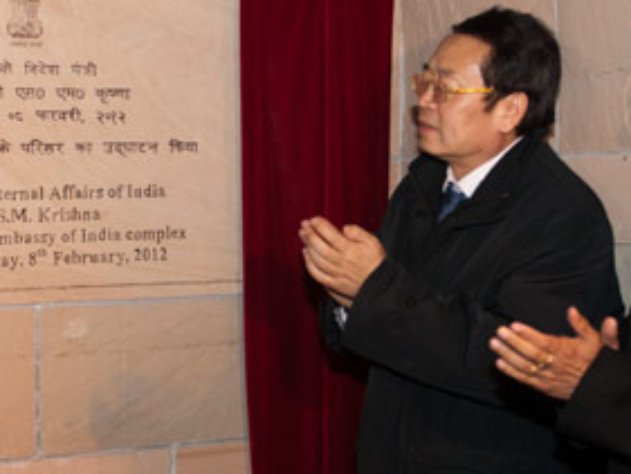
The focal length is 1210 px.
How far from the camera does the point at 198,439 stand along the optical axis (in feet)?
10.5

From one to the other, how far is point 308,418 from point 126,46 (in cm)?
109

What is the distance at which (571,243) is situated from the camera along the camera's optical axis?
245cm

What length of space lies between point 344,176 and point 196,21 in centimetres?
57

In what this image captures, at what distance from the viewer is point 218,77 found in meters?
3.20

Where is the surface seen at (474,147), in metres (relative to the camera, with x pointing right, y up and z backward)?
(0.33, 0.19, -2.58)

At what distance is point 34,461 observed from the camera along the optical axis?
2996 mm

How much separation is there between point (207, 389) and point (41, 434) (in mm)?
462

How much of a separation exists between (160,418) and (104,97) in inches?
33.4

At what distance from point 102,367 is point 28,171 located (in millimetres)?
535

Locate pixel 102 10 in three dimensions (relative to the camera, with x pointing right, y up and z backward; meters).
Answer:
(-0.54, 0.58, -3.03)

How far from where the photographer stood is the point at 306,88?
3215 mm

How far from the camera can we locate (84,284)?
303 centimetres

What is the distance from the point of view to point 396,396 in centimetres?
252

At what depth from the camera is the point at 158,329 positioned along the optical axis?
10.3ft

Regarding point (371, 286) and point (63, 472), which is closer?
point (371, 286)

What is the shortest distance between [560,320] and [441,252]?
0.31m

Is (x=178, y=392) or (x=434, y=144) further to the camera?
(x=178, y=392)

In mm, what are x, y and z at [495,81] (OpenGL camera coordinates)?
(378, 328, -2587)

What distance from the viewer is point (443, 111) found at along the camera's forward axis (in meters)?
2.58

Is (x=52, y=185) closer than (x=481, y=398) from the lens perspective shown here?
No
